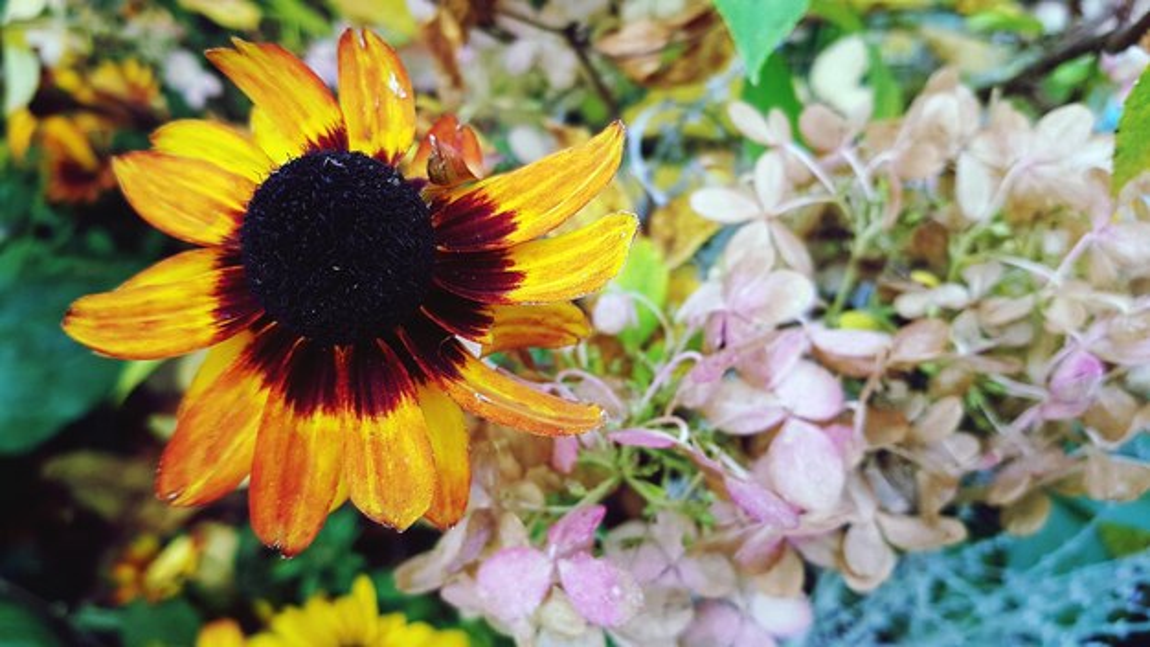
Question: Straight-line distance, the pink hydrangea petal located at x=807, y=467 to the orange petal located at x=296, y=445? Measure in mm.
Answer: Estimated: 75mm.

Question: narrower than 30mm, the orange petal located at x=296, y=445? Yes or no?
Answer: yes

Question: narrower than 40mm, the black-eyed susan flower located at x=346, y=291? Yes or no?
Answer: no

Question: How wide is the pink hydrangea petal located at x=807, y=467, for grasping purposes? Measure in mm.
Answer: roughly 10mm

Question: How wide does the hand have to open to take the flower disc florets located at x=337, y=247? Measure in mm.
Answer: Something like 26mm.

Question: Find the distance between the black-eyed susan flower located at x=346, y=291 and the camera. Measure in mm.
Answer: Roughly 217mm.

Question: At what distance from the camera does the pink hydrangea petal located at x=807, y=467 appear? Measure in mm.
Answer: Depth: 241mm.

